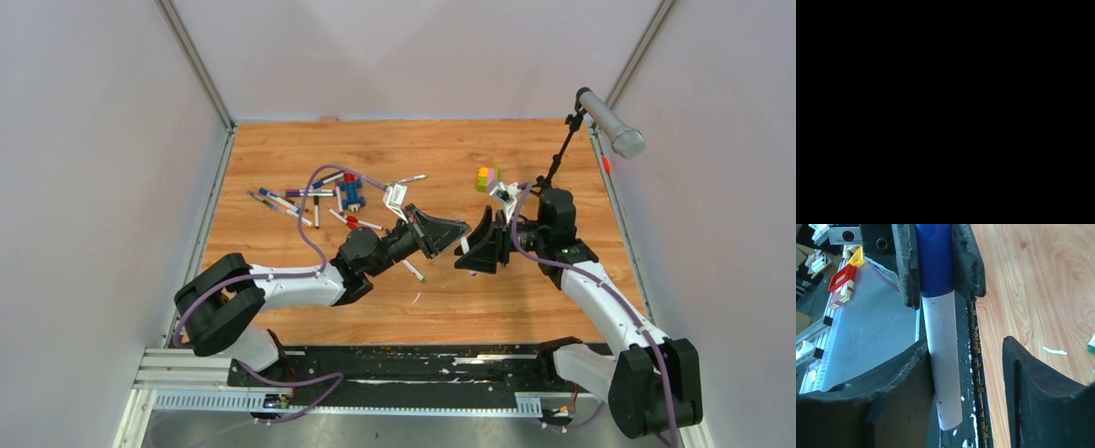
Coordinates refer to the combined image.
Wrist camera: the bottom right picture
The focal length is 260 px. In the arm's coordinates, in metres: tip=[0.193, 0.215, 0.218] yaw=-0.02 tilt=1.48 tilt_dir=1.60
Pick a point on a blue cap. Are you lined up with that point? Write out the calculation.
Blue cap: at (934, 254)
Where the gripper would land if it went straight down: (1076, 410)
Error right in the image ≈ 0.030 m, ignoring height (the point only appears left of the landing spot because of the viewpoint)
Error up in the image ≈ -0.004 m
Image right, in the arm's axes = (cos(yaw), sin(yaw)) = (cos(-0.02), sin(-0.02)) = (1.000, -0.020)
Image up, in the arm's axes = (-sin(yaw), cos(yaw)) = (0.020, 1.000)
Move = error right × image right + error up × image up = 0.030 × (1.000, -0.020) + (-0.004) × (0.020, 1.000) = (0.030, -0.005) m
Goal = tip + move = (0.193, 0.215) + (0.030, -0.005) = (0.223, 0.210) m
Length of the move = √(0.030² + (-0.005)²) = 0.030 m
Lined up (within 0.02 m)? 0.030 ≥ 0.02, so no
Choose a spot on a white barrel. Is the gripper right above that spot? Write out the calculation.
White barrel: at (943, 365)
Where the gripper would land if it went straight down: (1076, 410)
Error right in the image ≈ 0.006 m, ignoring height (the point only appears left of the landing spot because of the viewpoint)
Error up in the image ≈ -0.026 m, ignoring height (the point only appears above the landing spot because of the viewpoint)
Image right, in the arm's axes = (cos(yaw), sin(yaw)) = (cos(-0.02), sin(-0.02)) = (1.000, -0.020)
Image up, in the arm's axes = (-sin(yaw), cos(yaw)) = (0.020, 1.000)
Move = error right × image right + error up × image up = 0.006 × (1.000, -0.020) + (-0.026) × (0.020, 1.000) = (0.005, -0.026) m
Goal = tip + move = (0.193, 0.215) + (0.005, -0.026) = (0.198, 0.189) m
Length of the move = √(0.005² + (-0.026)²) = 0.026 m
Lined up (within 0.02 m)? 0.026 ≥ 0.02, so no
